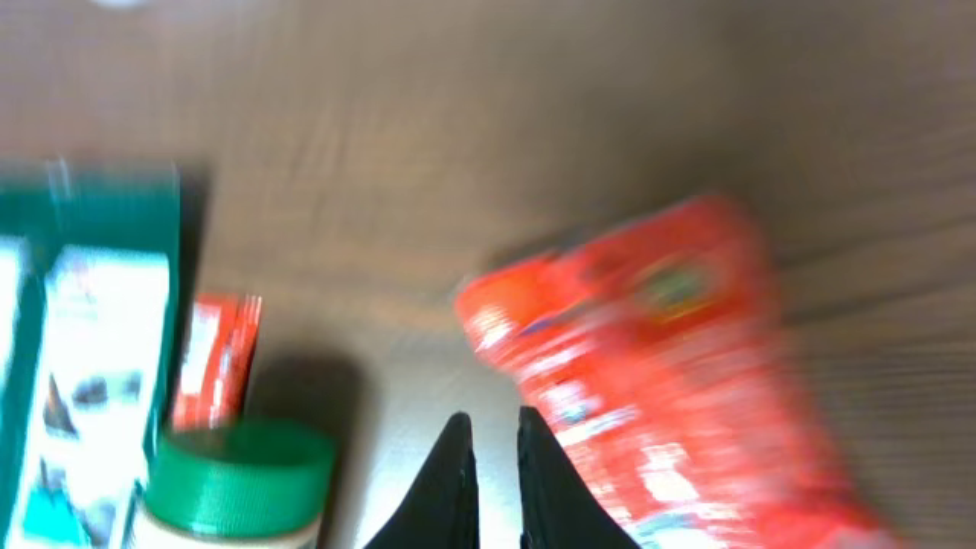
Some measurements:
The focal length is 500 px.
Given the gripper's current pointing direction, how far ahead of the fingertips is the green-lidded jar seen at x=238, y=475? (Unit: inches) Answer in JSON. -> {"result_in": 1.9}
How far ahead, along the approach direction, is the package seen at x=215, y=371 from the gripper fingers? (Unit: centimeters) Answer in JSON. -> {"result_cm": 11.1}
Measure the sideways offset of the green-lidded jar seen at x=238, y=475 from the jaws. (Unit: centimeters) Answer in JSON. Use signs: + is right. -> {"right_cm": -8.2}
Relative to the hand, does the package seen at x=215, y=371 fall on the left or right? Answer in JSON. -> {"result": "left"}
